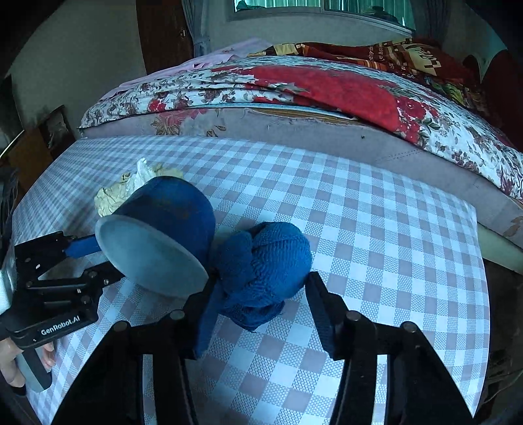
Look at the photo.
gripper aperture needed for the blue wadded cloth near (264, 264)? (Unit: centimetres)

4.8

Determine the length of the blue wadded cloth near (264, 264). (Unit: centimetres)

6.9

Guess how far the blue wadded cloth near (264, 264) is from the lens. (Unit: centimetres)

10.1

